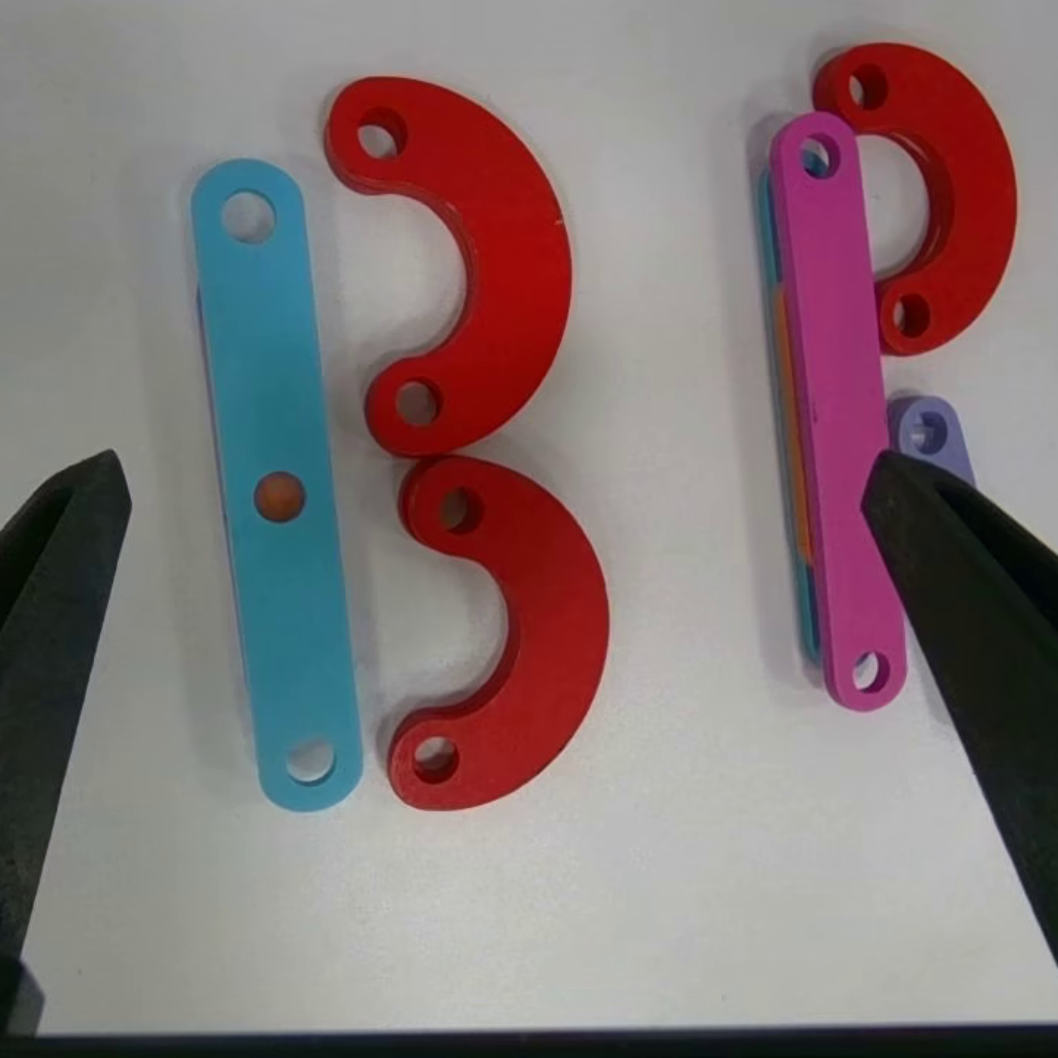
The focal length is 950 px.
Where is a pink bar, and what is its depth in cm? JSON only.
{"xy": [814, 200], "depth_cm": 20.0}
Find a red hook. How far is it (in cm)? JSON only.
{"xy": [462, 166], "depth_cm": 18.3}
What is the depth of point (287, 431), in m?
0.17
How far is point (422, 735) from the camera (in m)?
0.19
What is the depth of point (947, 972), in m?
0.24
